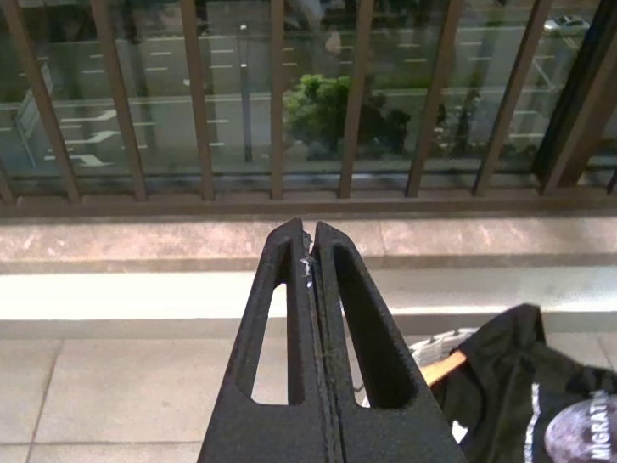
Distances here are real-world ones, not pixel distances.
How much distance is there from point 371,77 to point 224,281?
1.543 feet

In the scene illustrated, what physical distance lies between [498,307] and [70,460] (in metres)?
0.91

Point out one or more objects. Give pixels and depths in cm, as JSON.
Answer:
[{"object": "stone ledge", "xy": [13, 245], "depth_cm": 98.1}]

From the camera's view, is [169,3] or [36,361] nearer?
[169,3]

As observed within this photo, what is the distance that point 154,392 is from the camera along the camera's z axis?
1.08m

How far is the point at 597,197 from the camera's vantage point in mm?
1076

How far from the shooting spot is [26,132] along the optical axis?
920 mm

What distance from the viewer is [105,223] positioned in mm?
1024

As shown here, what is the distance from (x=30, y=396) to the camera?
3.480ft

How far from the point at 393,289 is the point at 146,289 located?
49.8 cm

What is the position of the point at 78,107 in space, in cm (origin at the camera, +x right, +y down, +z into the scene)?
(-38.1, -20.6, 89.4)

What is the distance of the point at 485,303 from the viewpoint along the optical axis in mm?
1172

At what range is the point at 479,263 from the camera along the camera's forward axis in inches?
41.11

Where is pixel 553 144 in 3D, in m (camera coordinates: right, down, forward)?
(0.431, -0.151, 1.019)

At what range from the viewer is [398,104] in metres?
0.95

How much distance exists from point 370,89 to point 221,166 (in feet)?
0.96

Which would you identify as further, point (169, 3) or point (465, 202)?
point (465, 202)
